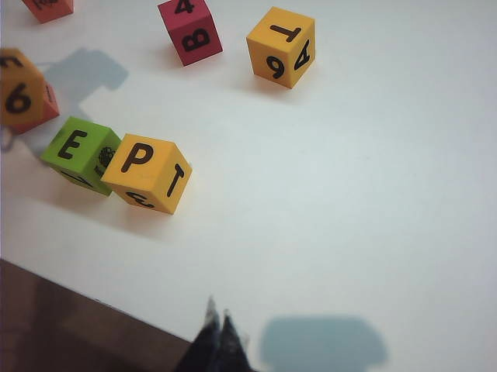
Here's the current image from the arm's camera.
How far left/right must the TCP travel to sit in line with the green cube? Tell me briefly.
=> From here, 0.153 m left.
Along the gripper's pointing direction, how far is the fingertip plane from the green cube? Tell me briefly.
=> Estimated 0.225 m.
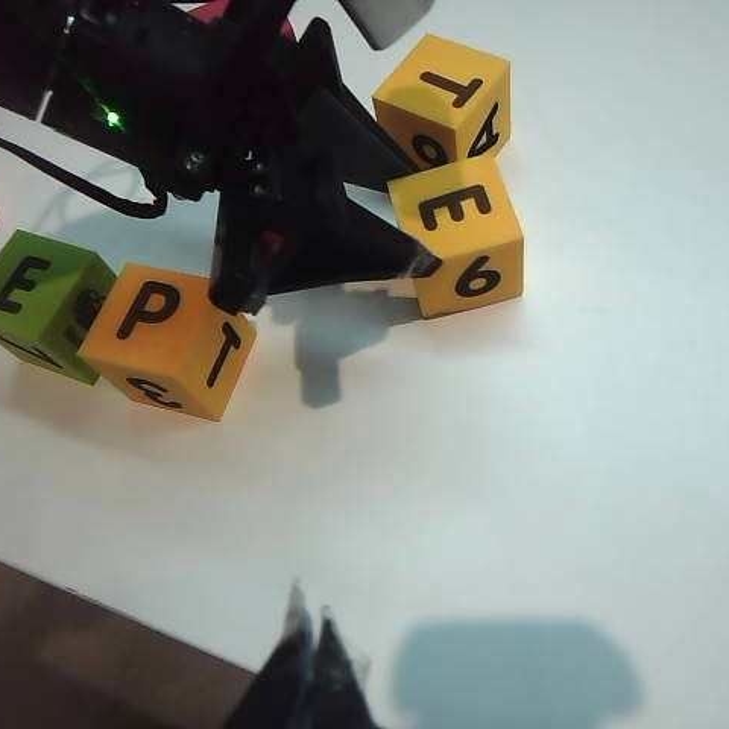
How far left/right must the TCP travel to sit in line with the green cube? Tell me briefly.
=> From here, 0.153 m left.
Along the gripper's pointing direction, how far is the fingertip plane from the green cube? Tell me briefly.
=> Estimated 0.224 m.
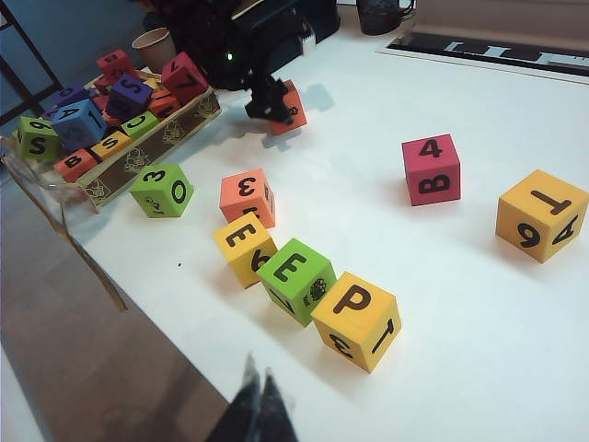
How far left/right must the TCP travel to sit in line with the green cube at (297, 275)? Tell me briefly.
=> From here, 0.002 m right.
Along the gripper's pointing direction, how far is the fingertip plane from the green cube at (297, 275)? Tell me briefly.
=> Estimated 0.229 m.
